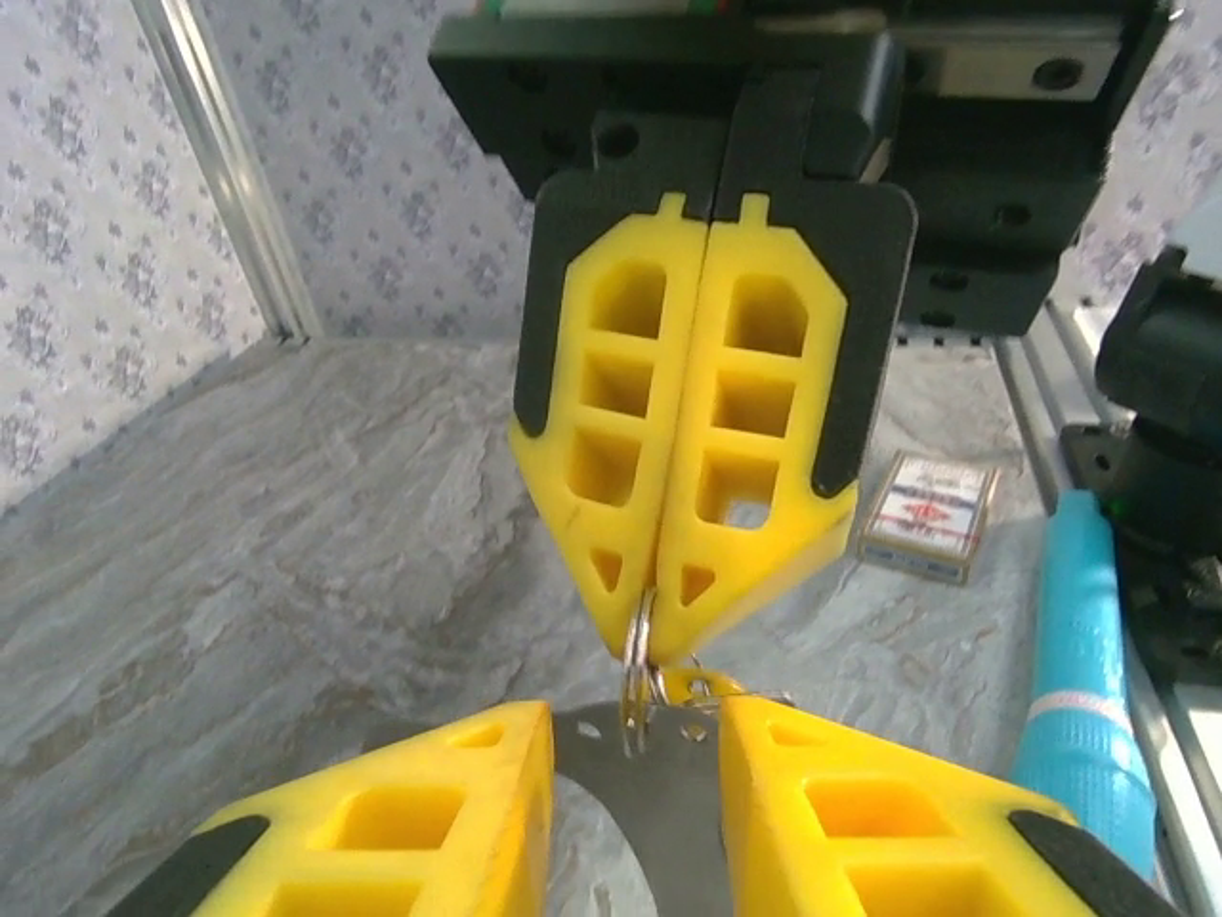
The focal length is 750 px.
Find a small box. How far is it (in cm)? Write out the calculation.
Pixel: (923, 526)
Edges: (877, 499), (982, 529)
Apparent span = √((982 - 877)² + (529 - 499)²) = 109 px
Real span ≈ 5.6 cm
Depth = focal length × real span / apparent span = 750 × 5.6 / 109 = 38.5 cm
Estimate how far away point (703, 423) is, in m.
0.102
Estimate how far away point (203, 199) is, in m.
0.744
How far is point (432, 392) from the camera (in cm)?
63.4
